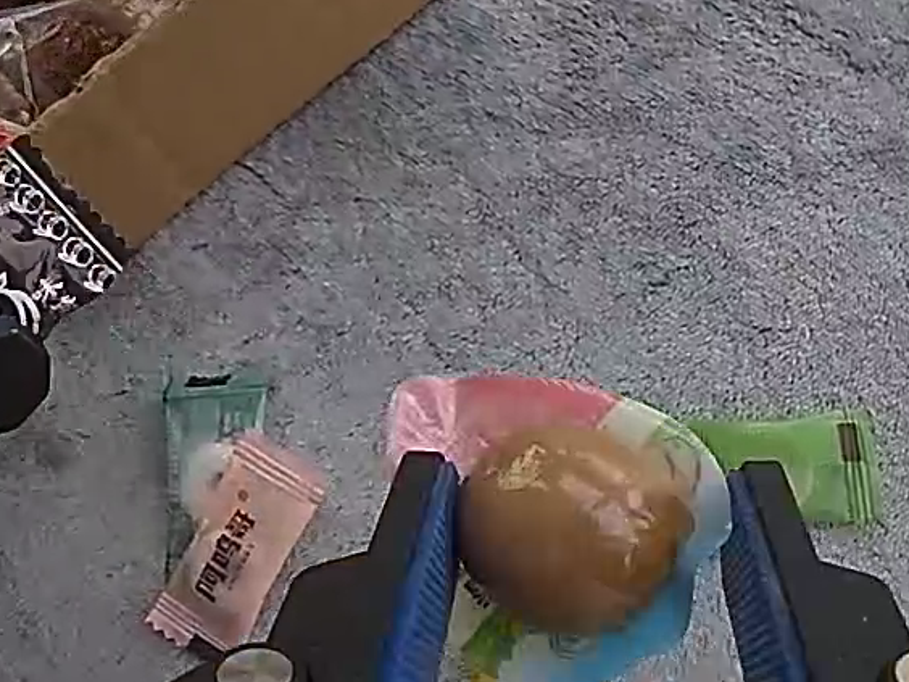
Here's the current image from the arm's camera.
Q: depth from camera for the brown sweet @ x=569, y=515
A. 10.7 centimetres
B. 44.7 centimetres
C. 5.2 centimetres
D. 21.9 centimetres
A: A. 10.7 centimetres
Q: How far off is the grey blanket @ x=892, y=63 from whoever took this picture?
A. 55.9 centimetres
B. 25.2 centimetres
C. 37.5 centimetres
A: B. 25.2 centimetres
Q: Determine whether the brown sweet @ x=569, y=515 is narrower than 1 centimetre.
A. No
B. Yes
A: A. No
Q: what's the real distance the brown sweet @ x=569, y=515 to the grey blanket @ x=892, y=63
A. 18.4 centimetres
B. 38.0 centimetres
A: A. 18.4 centimetres
